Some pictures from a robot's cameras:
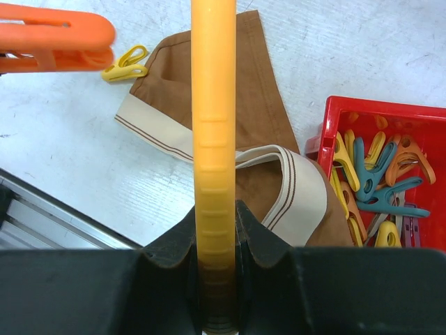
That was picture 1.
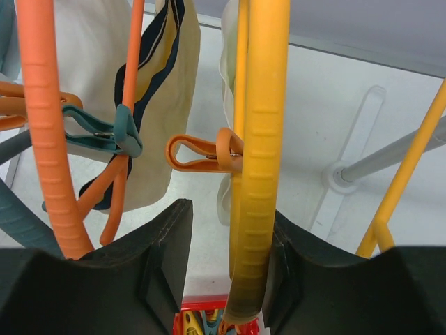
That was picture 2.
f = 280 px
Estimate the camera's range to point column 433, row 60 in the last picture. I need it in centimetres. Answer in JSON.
{"value_cm": 53.0}

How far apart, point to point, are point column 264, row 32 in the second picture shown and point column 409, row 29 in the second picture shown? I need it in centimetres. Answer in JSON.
{"value_cm": 54.8}

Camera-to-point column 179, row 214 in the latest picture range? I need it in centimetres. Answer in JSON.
{"value_cm": 11.0}

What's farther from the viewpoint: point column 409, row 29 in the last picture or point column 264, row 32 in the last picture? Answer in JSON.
{"value": "point column 409, row 29 in the last picture"}

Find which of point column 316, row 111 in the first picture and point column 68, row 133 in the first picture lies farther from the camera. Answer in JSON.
{"value": "point column 68, row 133 in the first picture"}

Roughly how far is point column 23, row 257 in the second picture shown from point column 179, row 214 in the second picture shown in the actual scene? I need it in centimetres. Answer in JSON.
{"value_cm": 7.8}

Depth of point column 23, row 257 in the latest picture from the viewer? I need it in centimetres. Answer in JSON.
{"value_cm": 3.3}

